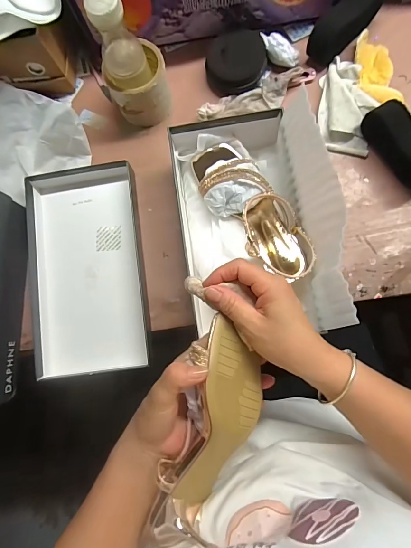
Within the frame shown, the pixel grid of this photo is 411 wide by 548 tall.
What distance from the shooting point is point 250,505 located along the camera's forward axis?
0.294m

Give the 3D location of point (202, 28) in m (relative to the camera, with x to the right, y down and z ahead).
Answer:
(-0.005, -0.393, 0.539)

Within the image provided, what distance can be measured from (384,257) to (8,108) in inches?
24.46

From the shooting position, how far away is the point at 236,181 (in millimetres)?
450

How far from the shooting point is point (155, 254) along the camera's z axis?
20.63 inches

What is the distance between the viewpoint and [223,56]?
1.711 ft

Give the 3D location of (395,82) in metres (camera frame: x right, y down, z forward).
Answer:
(0.292, -0.294, 0.520)

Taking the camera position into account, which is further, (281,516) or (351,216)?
(351,216)

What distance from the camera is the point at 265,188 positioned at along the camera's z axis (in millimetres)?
450

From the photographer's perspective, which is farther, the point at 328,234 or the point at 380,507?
the point at 328,234

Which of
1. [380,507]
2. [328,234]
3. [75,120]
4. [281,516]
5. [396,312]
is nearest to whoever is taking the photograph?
[380,507]

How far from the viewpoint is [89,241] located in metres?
0.532

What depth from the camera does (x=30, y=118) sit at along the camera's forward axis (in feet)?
1.818

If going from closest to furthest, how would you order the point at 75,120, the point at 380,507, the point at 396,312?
1. the point at 380,507
2. the point at 75,120
3. the point at 396,312

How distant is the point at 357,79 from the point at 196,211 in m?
0.311

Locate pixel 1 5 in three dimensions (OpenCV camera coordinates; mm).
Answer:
(-266, -349, 439)

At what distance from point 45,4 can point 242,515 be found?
2.096 ft

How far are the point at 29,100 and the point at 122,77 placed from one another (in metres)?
0.181

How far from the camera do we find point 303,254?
0.429m

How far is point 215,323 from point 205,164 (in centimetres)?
26.3

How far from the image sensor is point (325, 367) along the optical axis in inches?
11.57

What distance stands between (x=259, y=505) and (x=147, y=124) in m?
0.529

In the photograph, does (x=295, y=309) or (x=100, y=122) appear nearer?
(x=295, y=309)
